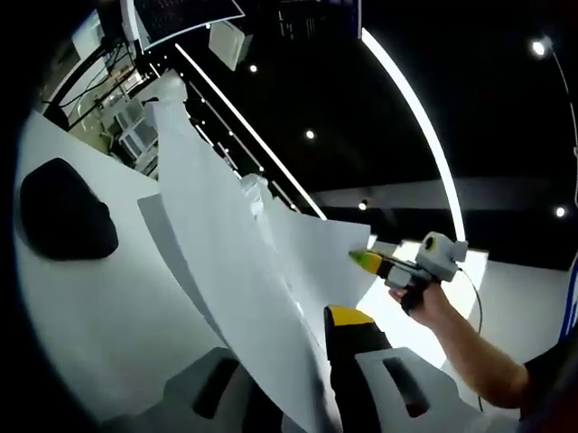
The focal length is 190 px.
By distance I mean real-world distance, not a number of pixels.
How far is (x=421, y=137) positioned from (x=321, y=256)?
2333 millimetres

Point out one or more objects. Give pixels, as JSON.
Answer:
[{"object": "papers", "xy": [227, 271]}]

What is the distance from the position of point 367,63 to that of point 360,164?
1.618 m

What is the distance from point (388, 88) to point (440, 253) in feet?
7.267

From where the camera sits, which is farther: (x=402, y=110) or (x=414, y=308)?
(x=402, y=110)

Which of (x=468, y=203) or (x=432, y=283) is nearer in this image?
(x=432, y=283)

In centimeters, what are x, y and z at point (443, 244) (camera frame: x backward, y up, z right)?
(-24.6, -4.3, 21.9)

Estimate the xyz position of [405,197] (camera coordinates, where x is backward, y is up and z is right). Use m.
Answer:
(-2.624, 0.315, 1.512)

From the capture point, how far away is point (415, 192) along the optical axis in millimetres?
2438

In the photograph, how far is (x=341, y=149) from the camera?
9.585ft

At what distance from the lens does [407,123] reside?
72.99 inches

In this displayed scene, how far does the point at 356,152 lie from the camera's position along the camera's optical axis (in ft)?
9.076

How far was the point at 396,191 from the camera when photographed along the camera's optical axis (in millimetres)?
2709

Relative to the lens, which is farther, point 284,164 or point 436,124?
point 284,164

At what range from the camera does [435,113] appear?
4.869 feet

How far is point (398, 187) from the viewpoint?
263.1cm

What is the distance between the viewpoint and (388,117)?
6.470 feet

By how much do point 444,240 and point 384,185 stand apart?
2.829 m
